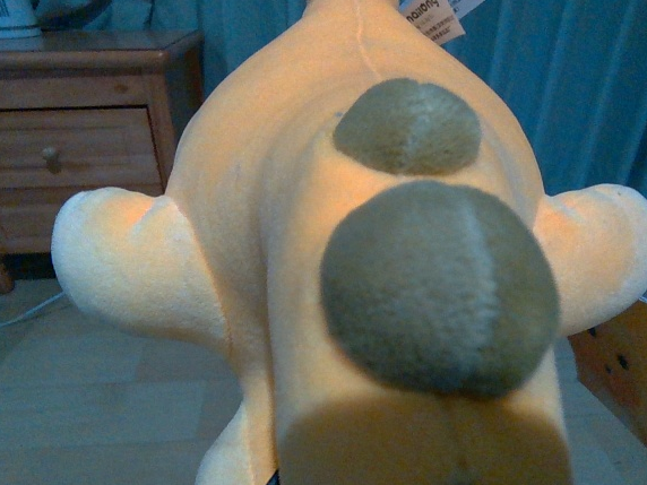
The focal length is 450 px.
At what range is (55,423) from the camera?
2.413ft

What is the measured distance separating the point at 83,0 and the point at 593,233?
3.956 feet

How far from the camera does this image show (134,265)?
109 millimetres

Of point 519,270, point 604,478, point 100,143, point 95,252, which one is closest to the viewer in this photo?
point 519,270

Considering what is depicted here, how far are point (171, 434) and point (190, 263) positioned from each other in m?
0.71

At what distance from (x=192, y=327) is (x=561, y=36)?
127.8cm

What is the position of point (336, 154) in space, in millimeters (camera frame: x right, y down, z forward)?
(2, -13, 66)

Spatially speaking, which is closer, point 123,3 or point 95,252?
point 95,252

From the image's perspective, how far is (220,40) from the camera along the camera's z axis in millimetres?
1066

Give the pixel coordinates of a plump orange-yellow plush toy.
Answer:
[309,262]

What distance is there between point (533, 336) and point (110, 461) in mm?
790

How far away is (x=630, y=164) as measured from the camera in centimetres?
124.6

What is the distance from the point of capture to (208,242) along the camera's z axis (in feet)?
0.35

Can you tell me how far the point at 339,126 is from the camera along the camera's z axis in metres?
0.07

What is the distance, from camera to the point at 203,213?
10.5cm

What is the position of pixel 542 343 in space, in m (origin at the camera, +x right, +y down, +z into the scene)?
(0.024, 0.011, 0.049)

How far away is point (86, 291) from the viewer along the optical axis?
0.364ft

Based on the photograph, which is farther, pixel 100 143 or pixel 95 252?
pixel 100 143
